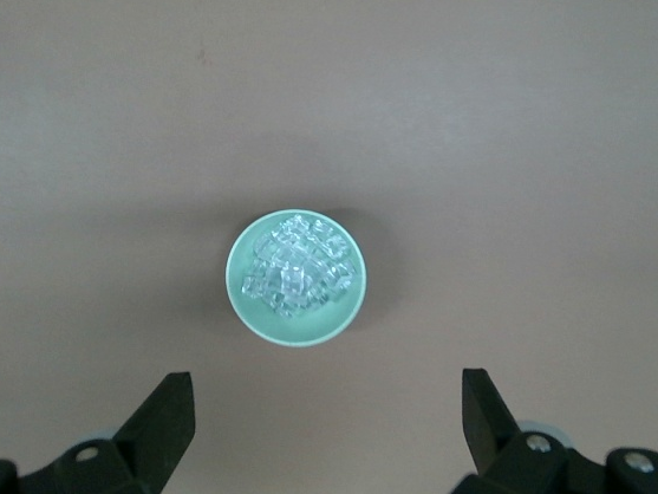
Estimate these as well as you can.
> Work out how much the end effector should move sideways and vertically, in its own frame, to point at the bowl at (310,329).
Left by 0.035 m, then down by 0.092 m
